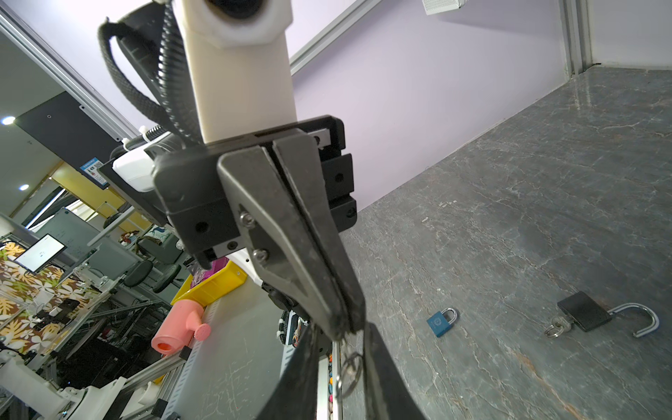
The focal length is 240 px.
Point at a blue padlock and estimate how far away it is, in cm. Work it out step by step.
Pixel: (439, 322)
Opposite edges: (431, 329), (456, 311)
Apparent span = √((456 − 431)² + (329 − 311)²) = 31 px
True span ≈ 4.5 cm
Depth = focal length × true span ÷ apparent span = 240 × 4.5 ÷ 31 = 34.8 cm
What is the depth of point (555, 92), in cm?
54.3
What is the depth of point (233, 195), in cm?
10.2
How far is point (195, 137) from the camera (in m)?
0.125
